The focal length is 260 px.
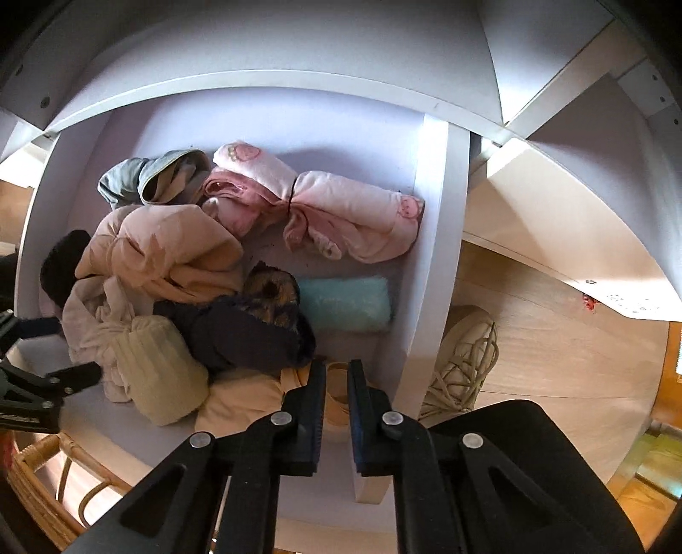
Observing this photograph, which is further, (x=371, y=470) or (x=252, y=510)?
(x=371, y=470)

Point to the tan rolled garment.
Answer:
[243,396]

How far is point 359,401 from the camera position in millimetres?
93

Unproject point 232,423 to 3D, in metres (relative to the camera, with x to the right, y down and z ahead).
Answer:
(-0.067, 0.081, 0.141)

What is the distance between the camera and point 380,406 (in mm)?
91

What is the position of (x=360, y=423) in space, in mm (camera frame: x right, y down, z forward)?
(8, 45, 83)

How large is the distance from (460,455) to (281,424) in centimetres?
5.9

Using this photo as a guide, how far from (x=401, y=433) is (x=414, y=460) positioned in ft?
0.043

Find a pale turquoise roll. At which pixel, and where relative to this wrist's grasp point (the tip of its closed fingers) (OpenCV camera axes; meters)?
(345, 303), offset (0.004, -0.032, 0.035)

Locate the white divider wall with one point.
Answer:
(431, 256)

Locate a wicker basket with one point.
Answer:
(39, 469)

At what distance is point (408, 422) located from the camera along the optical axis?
3.04 inches

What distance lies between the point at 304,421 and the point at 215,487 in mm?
40

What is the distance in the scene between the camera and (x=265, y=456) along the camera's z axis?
2.44 inches

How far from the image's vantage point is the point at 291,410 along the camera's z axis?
88mm

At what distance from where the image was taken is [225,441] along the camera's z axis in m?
0.071

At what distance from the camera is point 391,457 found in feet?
0.224

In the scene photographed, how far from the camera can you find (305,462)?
0.066m

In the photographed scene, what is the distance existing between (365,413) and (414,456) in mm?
28

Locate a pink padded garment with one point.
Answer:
(341, 209)
